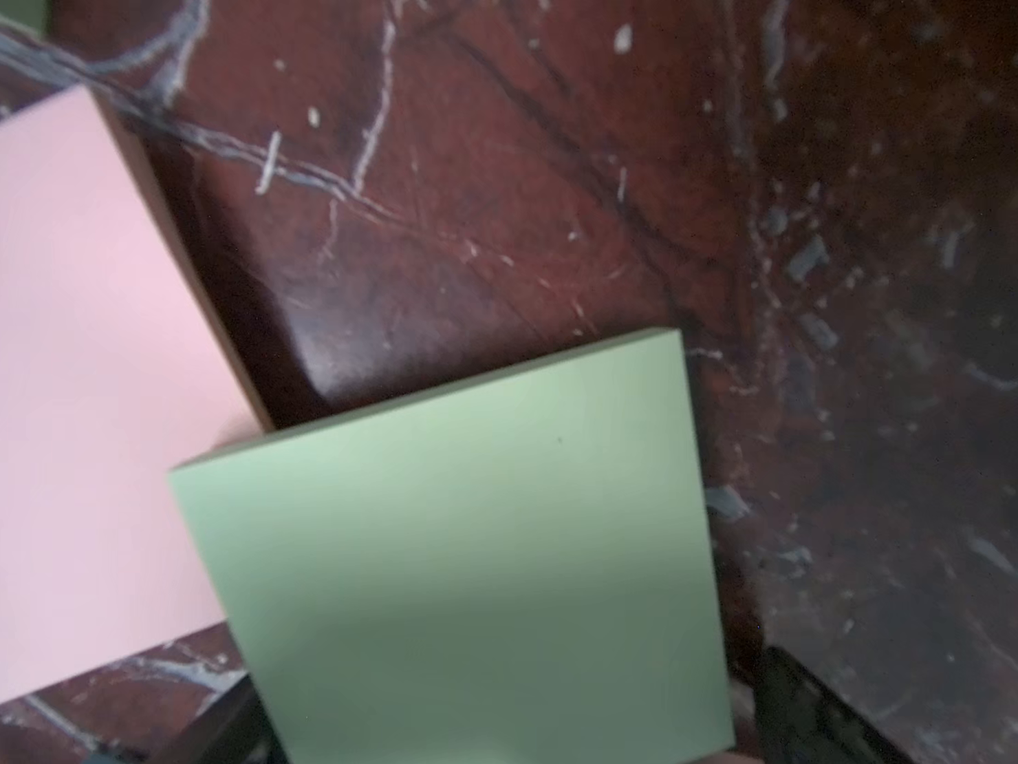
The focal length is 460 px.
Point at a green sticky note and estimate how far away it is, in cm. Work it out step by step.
Pixel: (456, 546)
Edges: (249, 666), (708, 537)
Apparent size = sqrt((708 - 249)^2 + (666 - 537)^2) = 477 px
Physical size ≈ 7.9 cm
Distance from the camera = focal length * physical size / apparent size = 460 * 7.9 / 477 = 7.6 cm
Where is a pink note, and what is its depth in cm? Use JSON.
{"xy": [57, 380], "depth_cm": 7.3}
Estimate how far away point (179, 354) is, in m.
0.072
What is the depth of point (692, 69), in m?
0.072
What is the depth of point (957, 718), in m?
0.101
